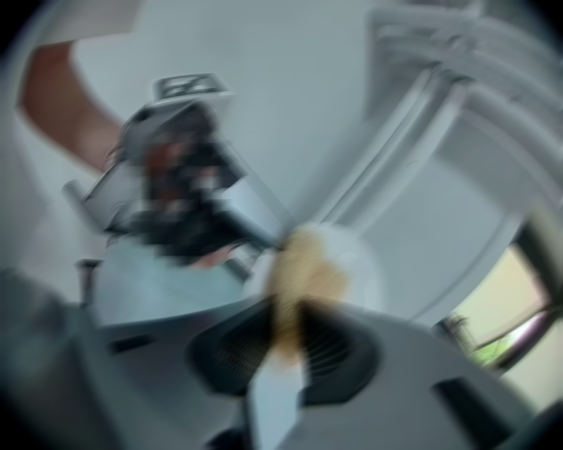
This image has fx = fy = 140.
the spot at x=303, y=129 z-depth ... 0.683 m
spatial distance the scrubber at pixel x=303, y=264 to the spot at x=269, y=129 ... 0.698 m
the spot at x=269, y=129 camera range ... 0.613 m
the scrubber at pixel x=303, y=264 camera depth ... 0.114 m
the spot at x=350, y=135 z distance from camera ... 0.833 m
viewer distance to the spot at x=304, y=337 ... 0.093 m
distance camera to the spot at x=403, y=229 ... 0.614 m
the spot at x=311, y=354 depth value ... 0.082 m
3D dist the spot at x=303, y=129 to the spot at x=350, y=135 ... 0.399 m
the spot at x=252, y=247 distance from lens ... 0.468 m
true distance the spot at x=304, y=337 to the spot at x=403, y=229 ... 0.807 m
